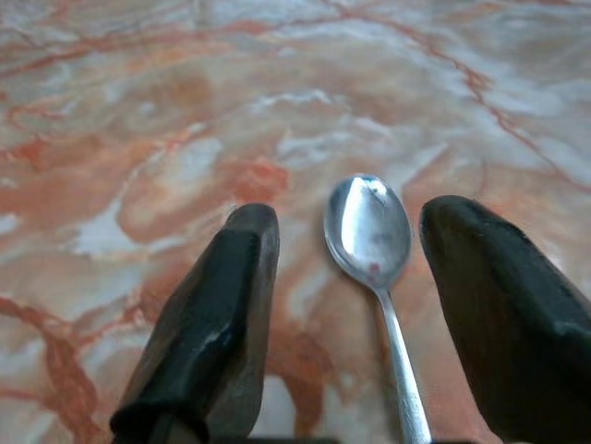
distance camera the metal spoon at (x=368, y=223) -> roughly 190 millimetres
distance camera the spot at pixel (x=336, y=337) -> roughly 157 millimetres
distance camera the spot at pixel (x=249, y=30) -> roughly 437 millimetres
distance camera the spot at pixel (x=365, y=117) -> roughly 280 millimetres
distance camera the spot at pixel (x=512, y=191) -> roughly 212 millimetres
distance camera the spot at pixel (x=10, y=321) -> roughly 178 millimetres
